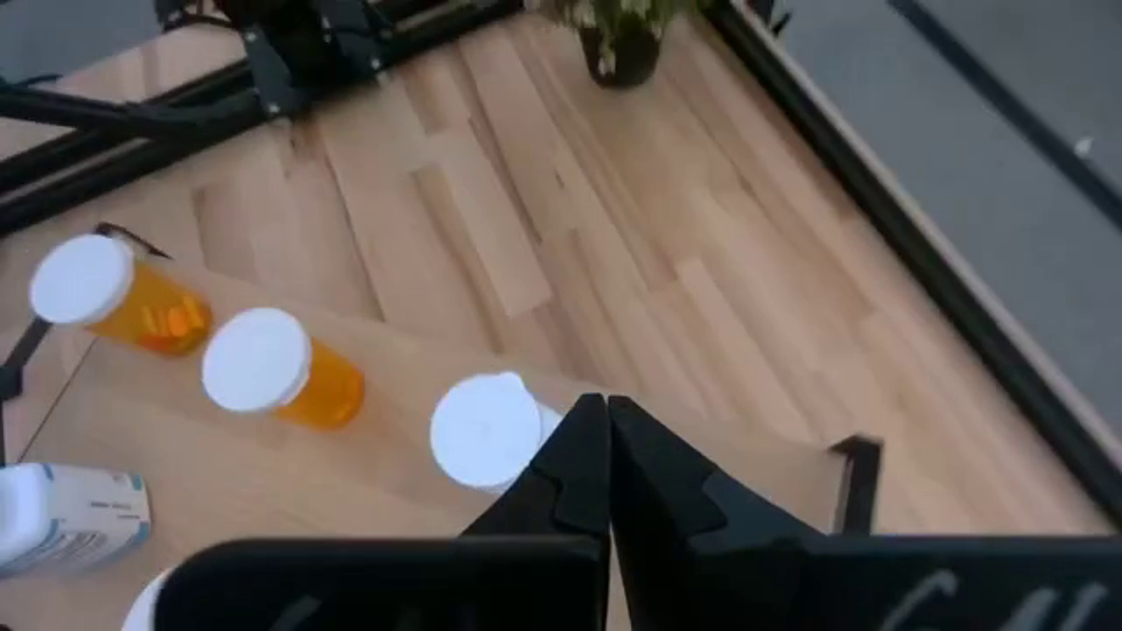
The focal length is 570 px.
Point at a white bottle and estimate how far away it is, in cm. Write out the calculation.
Location: (76, 519)
Opposite edges: (75, 467), (75, 568)
Size in the image = 568 - 467 = 101 px
Actual size ≈ 4.7 cm
Depth = focal length * actual size / size in the image = 570 * 4.7 / 101 = 26.5 cm
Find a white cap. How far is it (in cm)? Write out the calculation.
Location: (258, 349)
Opposite edges: (256, 309), (256, 411)
Size in the image = 411 - 309 = 102 px
Actual size ≈ 4.4 cm
Depth = focal length * actual size / size in the image = 570 * 4.4 / 102 = 24.6 cm
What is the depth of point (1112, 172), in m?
1.331
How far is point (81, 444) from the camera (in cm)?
30.3
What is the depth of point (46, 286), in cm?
26.0
